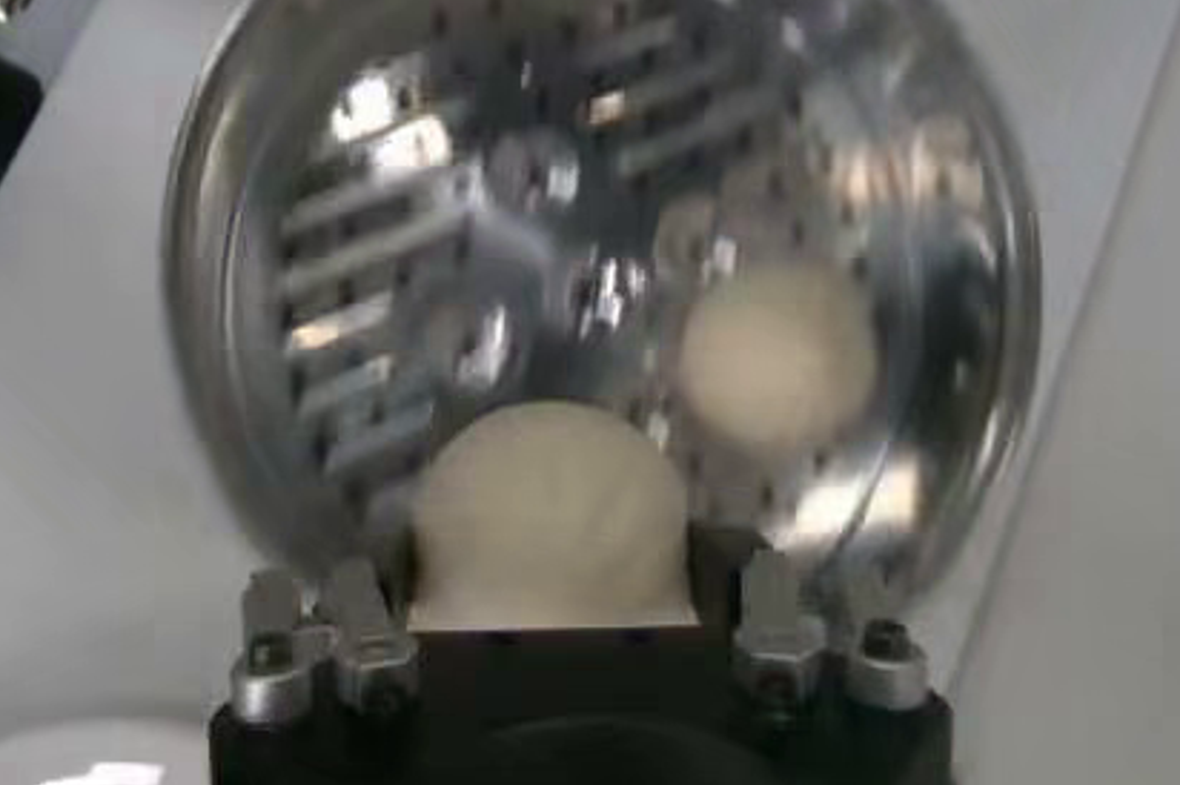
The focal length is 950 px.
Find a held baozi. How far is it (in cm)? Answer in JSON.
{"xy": [554, 517], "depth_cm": 22.7}
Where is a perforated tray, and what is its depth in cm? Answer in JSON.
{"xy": [465, 287], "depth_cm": 37.8}
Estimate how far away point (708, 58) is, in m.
0.402
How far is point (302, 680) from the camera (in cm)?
14.9
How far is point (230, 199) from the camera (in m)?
0.337
